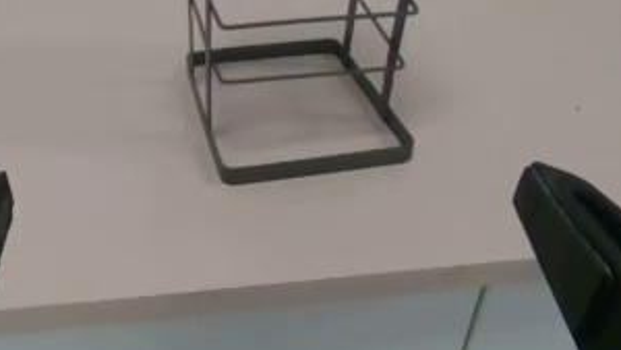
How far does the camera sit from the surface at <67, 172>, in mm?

392

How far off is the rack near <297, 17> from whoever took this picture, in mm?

585

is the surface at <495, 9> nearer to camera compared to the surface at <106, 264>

No

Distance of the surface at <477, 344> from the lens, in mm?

409

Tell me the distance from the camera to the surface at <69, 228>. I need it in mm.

351

